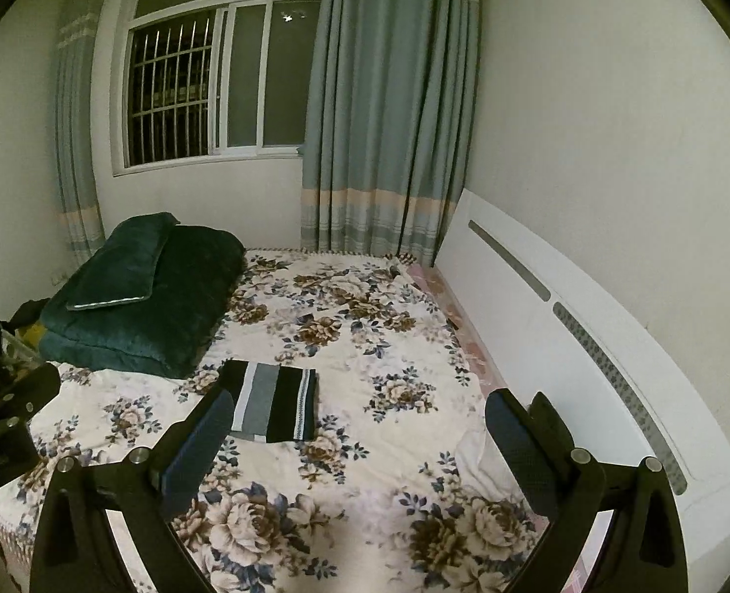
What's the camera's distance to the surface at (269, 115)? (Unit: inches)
Roughly 54.5 in.
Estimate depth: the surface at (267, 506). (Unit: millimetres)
520 mm.
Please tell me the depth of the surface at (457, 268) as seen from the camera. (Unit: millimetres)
Maybe 1402 mm.
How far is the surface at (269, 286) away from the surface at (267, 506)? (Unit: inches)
~33.8 in
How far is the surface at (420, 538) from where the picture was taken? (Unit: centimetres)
About 48.8 cm from the camera.
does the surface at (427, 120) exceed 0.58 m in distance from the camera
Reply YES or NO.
YES
